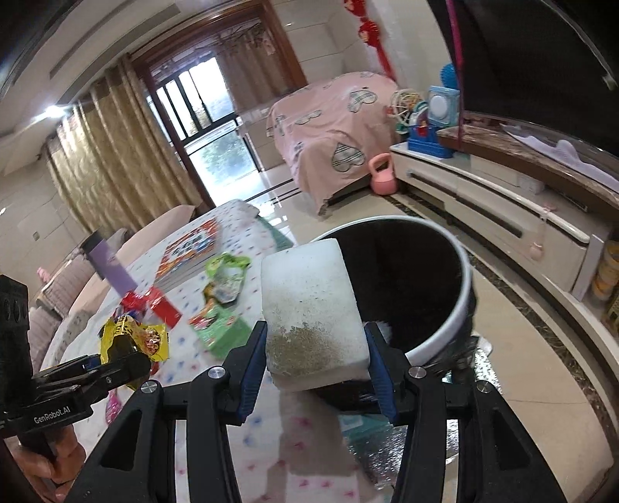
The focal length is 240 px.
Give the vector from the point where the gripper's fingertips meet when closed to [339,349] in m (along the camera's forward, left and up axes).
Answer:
(-0.034, -0.009, 0.001)

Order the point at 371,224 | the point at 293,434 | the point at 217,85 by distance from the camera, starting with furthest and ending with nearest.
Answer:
the point at 217,85 > the point at 371,224 > the point at 293,434

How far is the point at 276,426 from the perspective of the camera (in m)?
0.158

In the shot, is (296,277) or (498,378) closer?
(296,277)

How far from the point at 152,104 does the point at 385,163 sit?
2.257 m

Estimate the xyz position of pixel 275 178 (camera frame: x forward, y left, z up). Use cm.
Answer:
(286.0, 50.0, 110.4)

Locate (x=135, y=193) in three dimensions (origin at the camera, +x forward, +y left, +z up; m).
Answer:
(1.826, 1.805, 0.731)

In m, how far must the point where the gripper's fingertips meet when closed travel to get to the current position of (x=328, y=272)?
0.034

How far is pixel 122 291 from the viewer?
46.2cm

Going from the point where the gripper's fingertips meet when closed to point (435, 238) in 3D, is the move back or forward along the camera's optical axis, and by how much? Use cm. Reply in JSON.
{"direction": "forward", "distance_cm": 9.9}

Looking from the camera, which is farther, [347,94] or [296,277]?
[347,94]

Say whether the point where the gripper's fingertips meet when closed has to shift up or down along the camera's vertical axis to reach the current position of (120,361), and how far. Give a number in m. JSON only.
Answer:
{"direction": "down", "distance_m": 0.025}

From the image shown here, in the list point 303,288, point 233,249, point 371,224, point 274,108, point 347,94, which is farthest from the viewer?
point 274,108

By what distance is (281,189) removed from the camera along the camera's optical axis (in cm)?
231.6

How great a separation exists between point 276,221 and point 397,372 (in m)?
1.718

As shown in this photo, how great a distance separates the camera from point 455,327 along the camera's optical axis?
5.68 inches

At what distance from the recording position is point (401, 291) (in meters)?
0.317

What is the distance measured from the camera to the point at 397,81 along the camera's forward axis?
3.575 ft

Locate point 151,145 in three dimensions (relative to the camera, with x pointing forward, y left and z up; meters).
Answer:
(1.612, 1.517, 1.116)

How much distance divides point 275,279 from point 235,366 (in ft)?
0.194

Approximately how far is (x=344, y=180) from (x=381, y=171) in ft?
0.795

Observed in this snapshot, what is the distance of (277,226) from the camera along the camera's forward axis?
1.648 metres

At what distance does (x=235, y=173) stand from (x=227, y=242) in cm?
345.4

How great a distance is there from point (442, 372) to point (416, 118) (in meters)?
1.258

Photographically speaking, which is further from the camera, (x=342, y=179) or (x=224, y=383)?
(x=342, y=179)

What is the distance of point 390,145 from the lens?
126.5 cm

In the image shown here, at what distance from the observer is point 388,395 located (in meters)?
0.068
